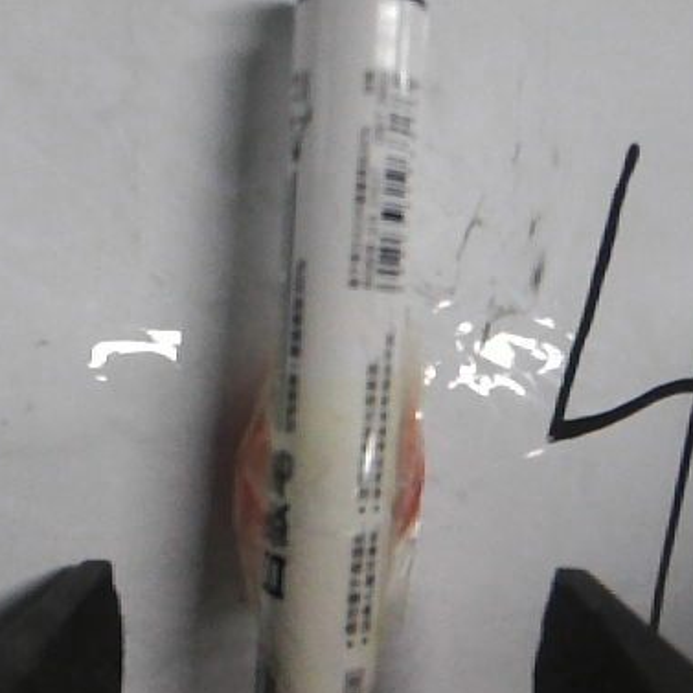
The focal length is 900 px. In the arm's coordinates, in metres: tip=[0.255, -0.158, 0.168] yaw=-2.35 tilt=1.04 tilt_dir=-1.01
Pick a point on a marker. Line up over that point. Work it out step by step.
Marker: pixel (346, 361)
Going straight down, the gripper lands at: (334, 629)
Offset right in the image: about -0.010 m
Offset up in the image: about 0.024 m
Image right, in the arm's axes = (cos(yaw), sin(yaw)) = (cos(-2.35), sin(-2.35)) = (-0.703, -0.711)
Image up, in the arm's axes = (-sin(yaw), cos(yaw)) = (0.711, -0.703)
Move = offset right * image right + offset up * image up = -0.010 * (-0.703, -0.711) + 0.024 * (0.711, -0.703) = (0.024, -0.010) m
Goal = tip + move = (0.255, -0.158) + (0.024, -0.010) = (0.279, -0.168) m
Distance to move = sqrt(0.024^2 + (-0.010)^2) = 0.026 m
Already lined up (within 0.02 m)? 0.026 >= 0.02, so no
